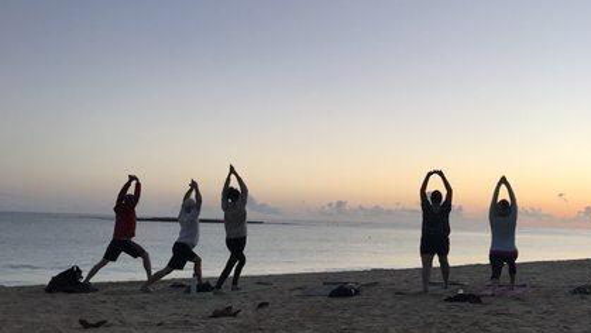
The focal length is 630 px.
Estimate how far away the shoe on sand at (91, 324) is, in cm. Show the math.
Endpoints: (78, 322), (107, 324)
True size ≈ 38.3 cm
Size in the image = √((107 − 78)² + (324 − 322)²) = 29 px
Distance from the camera = focal length × true size ÷ size in the image = 630 × 38.3 ÷ 29 = 832.0 cm
